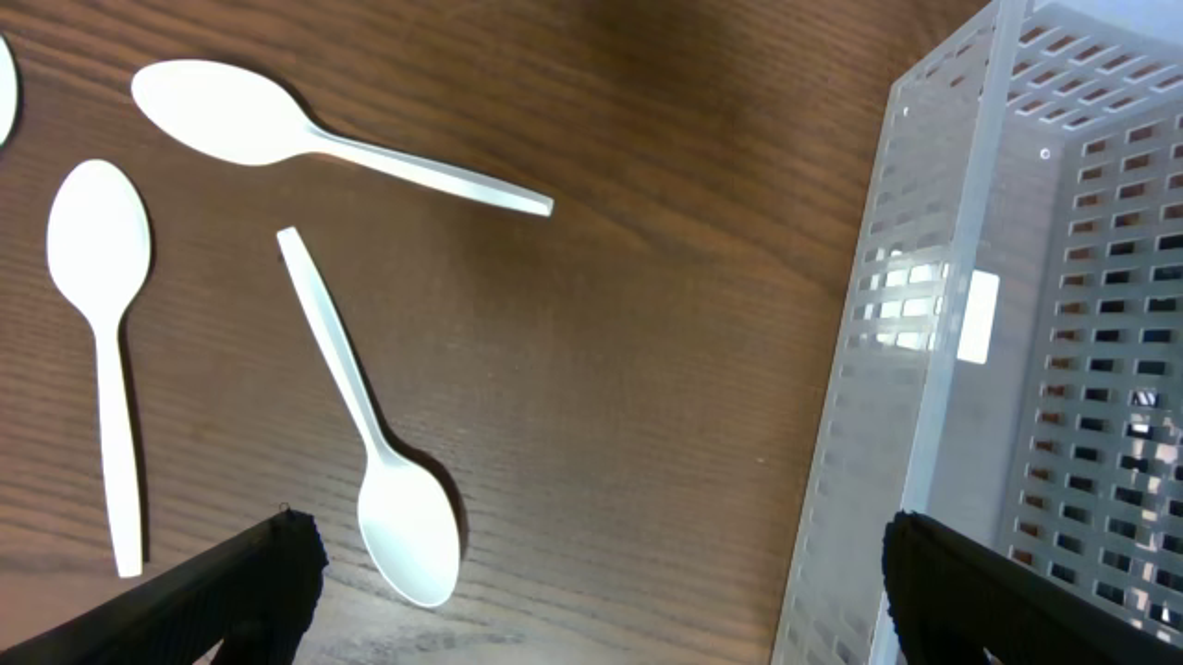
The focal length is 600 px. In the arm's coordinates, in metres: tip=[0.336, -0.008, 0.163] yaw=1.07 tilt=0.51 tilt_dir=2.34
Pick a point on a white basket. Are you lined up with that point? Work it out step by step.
White basket: at (1004, 396)
Going straight down, the gripper lands at: (527, 421)
Error right in the image ≈ 0.239 m
Error up in the image ≈ 0.012 m
Image right, in the arm's axes = (cos(yaw), sin(yaw)) = (cos(1.07), sin(1.07)) = (0.480, 0.877)
Image up, in the arm's axes = (-sin(yaw), cos(yaw)) = (-0.877, 0.480)
Move = error right × image right + error up × image up = 0.239 × (0.480, 0.877) + 0.012 × (-0.877, 0.480) = (0.104, 0.215) m
Target = tip + move = (0.336, -0.008) + (0.104, 0.215) = (0.440, 0.207) m
Length of the move = √(0.104² + 0.215²) = 0.239 m
Lined up (within 0.02 m)? 0.239 ≥ 0.02, so no
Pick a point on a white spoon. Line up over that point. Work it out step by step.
White spoon: at (100, 237)
Going straight down, the gripper lands at: (527, 421)
Error right in the image ≈ -0.176 m
Error up in the image ≈ 0.076 m
Image right, in the arm's axes = (cos(yaw), sin(yaw)) = (cos(1.07), sin(1.07)) = (0.480, 0.877)
Image up, in the arm's axes = (-sin(yaw), cos(yaw)) = (-0.877, 0.480)
Move = error right × image right + error up × image up = -0.176 × (0.480, 0.877) + 0.076 × (-0.877, 0.480) = (-0.151, -0.118) m
Target = tip + move = (0.336, -0.008) + (-0.151, -0.118) = (0.185, -0.126) m
Length of the move = √((-0.151)² + (-0.118)²) = 0.192 m
Lined up before moving (within 0.02 m)? 0.192 ≥ 0.02, so no
